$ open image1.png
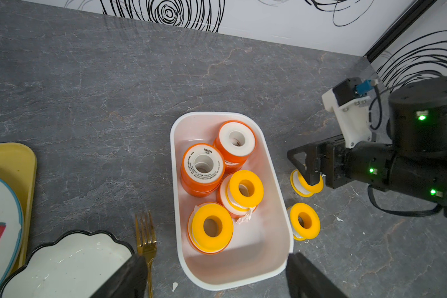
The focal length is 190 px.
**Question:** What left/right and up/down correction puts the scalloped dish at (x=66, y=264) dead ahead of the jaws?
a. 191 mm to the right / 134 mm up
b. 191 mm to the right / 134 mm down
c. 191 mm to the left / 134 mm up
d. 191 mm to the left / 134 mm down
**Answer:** d. 191 mm to the left / 134 mm down

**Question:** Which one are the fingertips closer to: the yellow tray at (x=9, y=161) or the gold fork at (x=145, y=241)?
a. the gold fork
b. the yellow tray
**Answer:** a. the gold fork

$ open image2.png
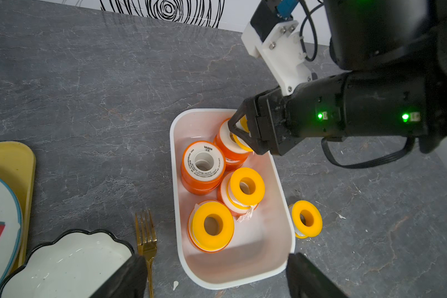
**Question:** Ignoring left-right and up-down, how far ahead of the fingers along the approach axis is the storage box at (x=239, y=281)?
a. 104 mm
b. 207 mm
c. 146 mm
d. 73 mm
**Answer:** d. 73 mm

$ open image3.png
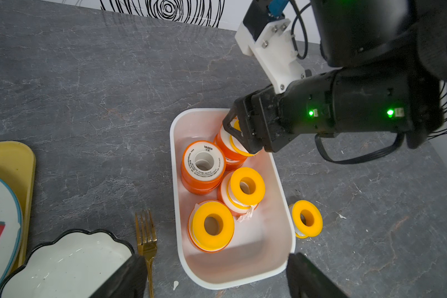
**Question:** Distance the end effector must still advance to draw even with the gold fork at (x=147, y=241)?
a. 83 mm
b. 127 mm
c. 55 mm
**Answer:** b. 127 mm

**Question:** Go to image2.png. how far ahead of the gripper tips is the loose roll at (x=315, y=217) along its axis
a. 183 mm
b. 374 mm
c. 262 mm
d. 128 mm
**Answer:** a. 183 mm

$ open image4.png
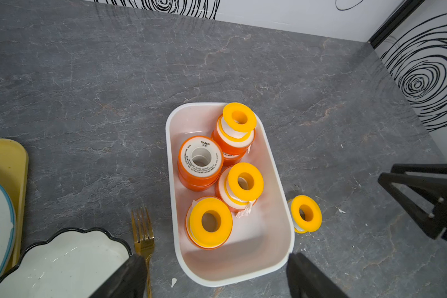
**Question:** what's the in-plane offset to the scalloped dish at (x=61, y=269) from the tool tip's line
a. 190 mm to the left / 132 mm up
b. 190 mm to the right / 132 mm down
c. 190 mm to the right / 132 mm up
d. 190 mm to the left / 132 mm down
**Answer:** d. 190 mm to the left / 132 mm down

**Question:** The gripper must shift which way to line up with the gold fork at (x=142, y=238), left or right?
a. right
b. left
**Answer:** b. left

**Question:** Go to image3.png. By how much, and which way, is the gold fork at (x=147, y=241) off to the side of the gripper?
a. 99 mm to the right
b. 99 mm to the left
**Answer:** b. 99 mm to the left

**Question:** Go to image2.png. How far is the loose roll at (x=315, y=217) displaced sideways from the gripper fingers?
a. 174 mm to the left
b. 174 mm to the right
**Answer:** b. 174 mm to the right

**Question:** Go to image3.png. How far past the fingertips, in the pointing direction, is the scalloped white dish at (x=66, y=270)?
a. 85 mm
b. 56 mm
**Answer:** a. 85 mm

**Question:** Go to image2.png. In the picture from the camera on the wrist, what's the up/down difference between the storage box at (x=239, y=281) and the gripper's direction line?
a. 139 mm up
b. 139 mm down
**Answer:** b. 139 mm down

